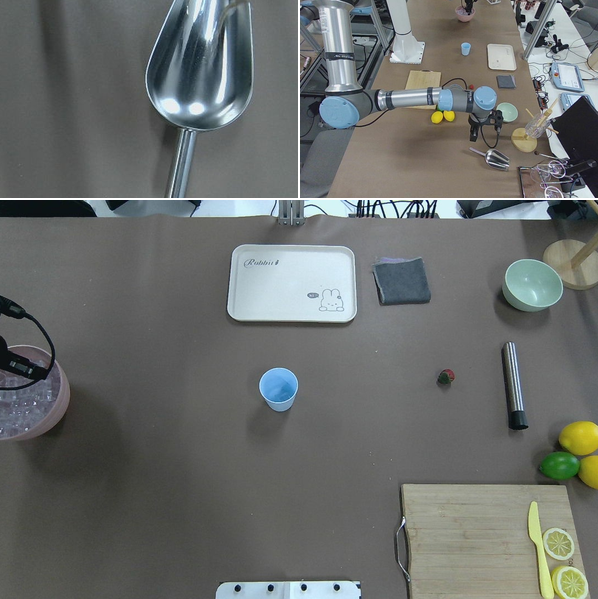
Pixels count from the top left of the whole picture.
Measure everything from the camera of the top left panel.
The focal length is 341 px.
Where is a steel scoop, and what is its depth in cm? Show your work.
Position in the image: (202, 71)
Endpoints: (157, 110), (244, 110)
Size in pixels = 244 - 157 = 87 px
Physical size ≈ 7.7 cm
Distance = focal length · physical size / size in pixels = 341 · 7.7 / 87 = 30.2 cm
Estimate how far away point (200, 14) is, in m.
0.330
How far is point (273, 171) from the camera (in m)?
0.345
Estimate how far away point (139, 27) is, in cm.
35.1
